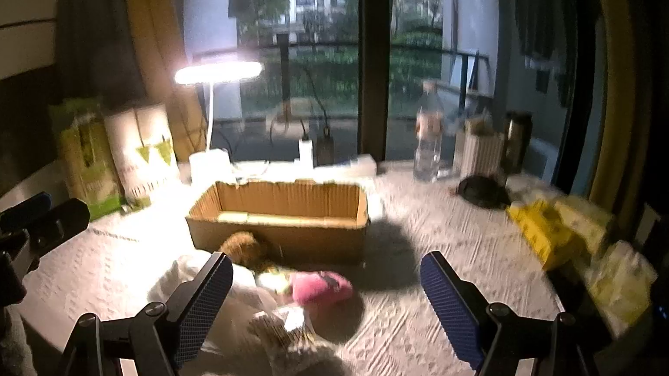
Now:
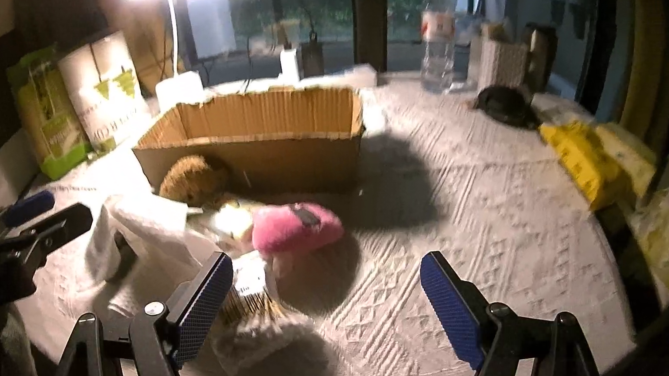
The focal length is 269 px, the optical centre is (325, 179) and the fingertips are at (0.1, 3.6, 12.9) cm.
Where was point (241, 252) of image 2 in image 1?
[282, 302]
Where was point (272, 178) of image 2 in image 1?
[302, 253]
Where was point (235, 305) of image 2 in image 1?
[287, 334]
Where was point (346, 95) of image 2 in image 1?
[354, 191]
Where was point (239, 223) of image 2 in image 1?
[280, 283]
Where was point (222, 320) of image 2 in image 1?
[277, 343]
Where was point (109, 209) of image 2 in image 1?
[180, 265]
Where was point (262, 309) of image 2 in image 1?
[303, 337]
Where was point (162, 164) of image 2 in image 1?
[211, 233]
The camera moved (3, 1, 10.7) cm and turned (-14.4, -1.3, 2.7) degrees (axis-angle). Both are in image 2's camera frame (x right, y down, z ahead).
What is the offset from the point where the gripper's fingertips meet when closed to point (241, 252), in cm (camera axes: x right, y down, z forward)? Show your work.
Same point in image 1: (282, 302)
Lens distortion: small
Without the rotation = (282, 302) rotated by (14.4, 1.3, -2.7) degrees = (295, 229)
Shift in x = 295 - 241 = 54 px
Pixels from centre = 295 - 325 = -30 px
Depth = (focal length × move right - pixels from centre × move ahead) / shift = (269 × 3 - (-30) × 10.7) / 54 = (807 - (-321)) / 54 = 1128 / 54 = 20.9 cm
Right of the camera ≈ -7.0 cm
Down from the camera ≈ 6.0 cm
Offset = (right, down, depth) - fingertips = (-7.0, 6.0, 20.9) - (0.1, 3.6, 12.9) = (-7.1, 2.4, 8.0) cm
Between the fingers? no
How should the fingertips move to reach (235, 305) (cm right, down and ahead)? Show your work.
Same point in image 1: (287, 334)
Lens distortion: too large to triangulate
Depth ≈ 14.8 cm
Right of the camera ≈ -5.6 cm
Down from the camera ≈ 7.9 cm
Offset = (right, down, depth) - fingertips = (-5.6, 7.9, 14.8) - (0.1, 3.6, 12.9) = (-5.7, 4.3, 1.9) cm
Between the fingers? no
